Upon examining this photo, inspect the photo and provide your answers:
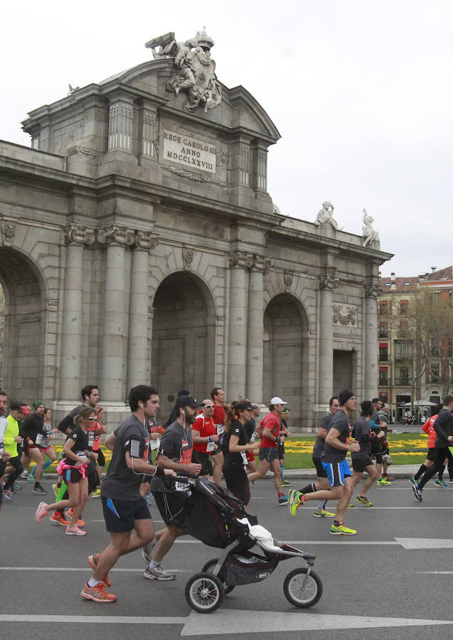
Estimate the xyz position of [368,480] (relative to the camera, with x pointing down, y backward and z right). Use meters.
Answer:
(2.85, -13.23, 2.52)

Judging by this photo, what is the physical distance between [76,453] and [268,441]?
13.6 ft

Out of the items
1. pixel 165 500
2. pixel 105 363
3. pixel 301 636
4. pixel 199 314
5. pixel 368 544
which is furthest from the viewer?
pixel 199 314

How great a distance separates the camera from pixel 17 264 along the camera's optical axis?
27.2 m

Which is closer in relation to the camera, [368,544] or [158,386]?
[368,544]

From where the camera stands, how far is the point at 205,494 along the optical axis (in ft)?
22.9

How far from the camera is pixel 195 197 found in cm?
2853

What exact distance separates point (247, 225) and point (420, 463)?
13.5 metres

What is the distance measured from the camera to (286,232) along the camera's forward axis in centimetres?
3331

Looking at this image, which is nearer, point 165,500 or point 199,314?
point 165,500

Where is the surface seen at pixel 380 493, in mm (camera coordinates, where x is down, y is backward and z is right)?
(3578, -15344, 3176)

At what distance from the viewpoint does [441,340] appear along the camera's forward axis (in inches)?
2591

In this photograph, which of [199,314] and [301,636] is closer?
[301,636]

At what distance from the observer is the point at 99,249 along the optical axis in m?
27.2

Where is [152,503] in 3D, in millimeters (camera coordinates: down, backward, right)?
(3430, -13914, -1380)

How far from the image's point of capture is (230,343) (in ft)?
99.7

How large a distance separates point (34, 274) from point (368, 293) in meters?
18.6

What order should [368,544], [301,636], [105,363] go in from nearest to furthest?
[301,636]
[368,544]
[105,363]

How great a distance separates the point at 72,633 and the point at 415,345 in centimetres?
5952

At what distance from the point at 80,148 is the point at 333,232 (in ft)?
47.5

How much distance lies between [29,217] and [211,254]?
25.1 ft

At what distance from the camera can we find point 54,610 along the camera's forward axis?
6.66 meters

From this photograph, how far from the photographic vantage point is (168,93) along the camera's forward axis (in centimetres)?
2897
